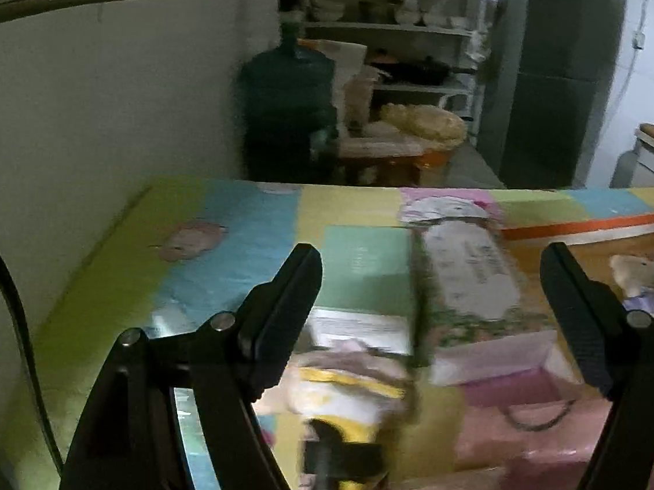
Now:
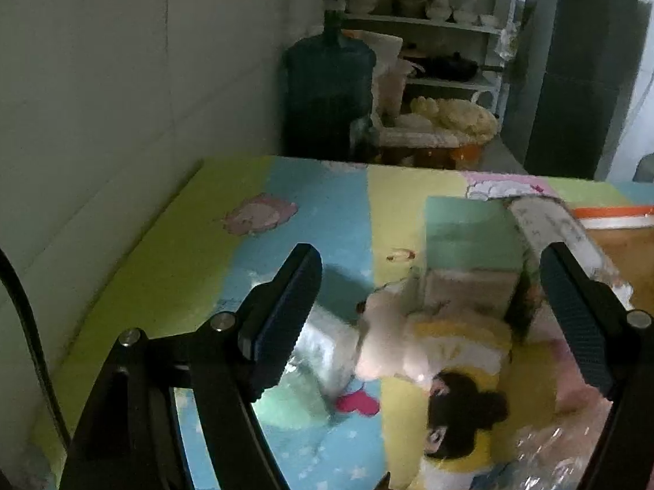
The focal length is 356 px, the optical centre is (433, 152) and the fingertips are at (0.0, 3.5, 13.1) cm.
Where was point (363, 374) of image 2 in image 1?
[256, 409]
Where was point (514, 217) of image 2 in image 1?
[425, 246]
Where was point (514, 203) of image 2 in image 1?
[430, 229]
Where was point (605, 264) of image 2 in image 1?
[523, 300]
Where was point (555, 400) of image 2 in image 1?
[456, 454]
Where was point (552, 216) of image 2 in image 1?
[471, 243]
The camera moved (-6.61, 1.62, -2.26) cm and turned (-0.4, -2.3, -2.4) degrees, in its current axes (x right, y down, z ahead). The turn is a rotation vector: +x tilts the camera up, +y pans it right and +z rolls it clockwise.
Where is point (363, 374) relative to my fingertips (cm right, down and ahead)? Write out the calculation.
Same point in image 1: (256, 409)
Lens distortion: too large to triangulate
Depth ≈ 18.4 cm
Right of the camera ≈ -4.3 cm
Down from the camera ≈ 13.6 cm
From the fingertips = (right, down, depth) - fingertips = (-4.3, 13.6, 18.4) - (0.0, 3.5, 13.1) = (-4.3, 10.1, 5.3) cm
Would the fingertips close on that exact spot? no
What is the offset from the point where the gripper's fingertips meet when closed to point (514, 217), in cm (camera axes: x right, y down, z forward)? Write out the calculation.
Same point in image 1: (425, 246)
Lens distortion: small
Without the rotation = (425, 246) rotated by (0.4, 2.3, 2.4) degrees = (435, 243)
Disparity in x = 435 - 514 = -79 px
Pixels from centre = 435 - 433 = 2 px
Depth = (focal length × move right - pixels from centre × move ahead) / disparity = (356 × (-6.61) - 2 × (-2.26)) / (-79) = (-2353.16 - (-4.52)) / (-79) = -2348.64 / (-79) = 29.7 cm
Right of the camera ≈ 6.9 cm
Down from the camera ≈ 5.6 cm
From the fingertips = (right, down, depth) - fingertips = (6.9, 5.6, 29.7) - (0.0, 3.5, 13.1) = (6.9, 2.1, 16.6) cm
Would the fingertips close on that exact spot? no
